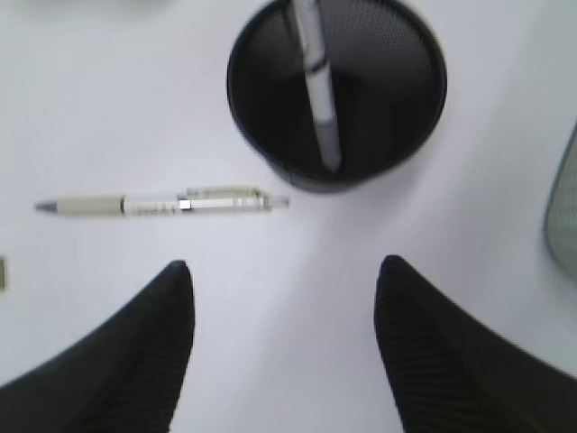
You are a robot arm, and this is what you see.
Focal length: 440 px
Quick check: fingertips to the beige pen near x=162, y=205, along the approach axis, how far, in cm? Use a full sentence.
Measured along the approach axis, the fingertips are short of the beige pen near x=162, y=205 by 14 centimeters.
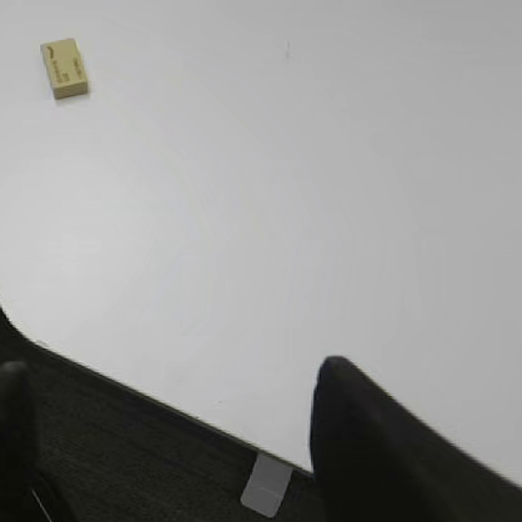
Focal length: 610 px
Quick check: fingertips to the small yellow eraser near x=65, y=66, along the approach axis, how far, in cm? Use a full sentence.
Measured along the approach axis, the fingertips are short of the small yellow eraser near x=65, y=66 by 28 centimeters.
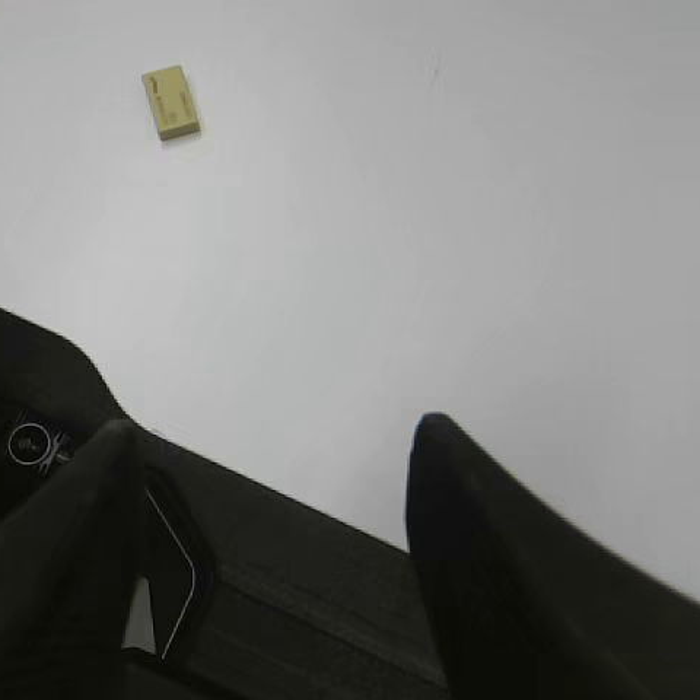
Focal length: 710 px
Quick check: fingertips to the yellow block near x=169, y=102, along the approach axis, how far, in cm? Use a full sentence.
Measured along the approach axis, the fingertips are short of the yellow block near x=169, y=102 by 28 centimeters.
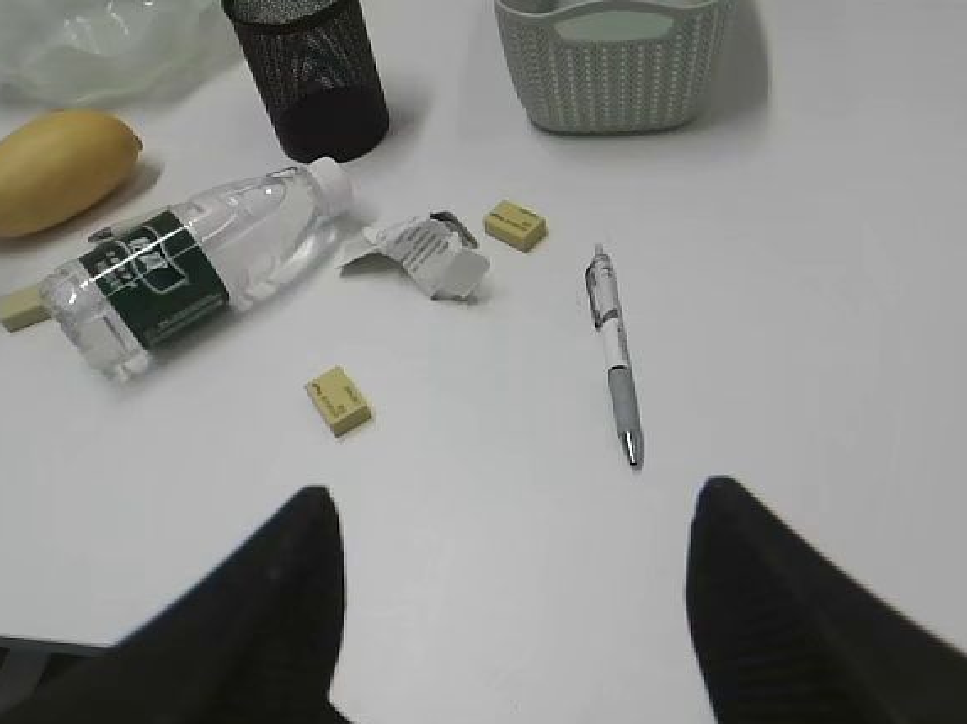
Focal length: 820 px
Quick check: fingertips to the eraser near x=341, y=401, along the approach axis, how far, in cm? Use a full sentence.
Measured along the approach axis, the fingertips are short of the eraser near x=341, y=401 by 28 centimeters.
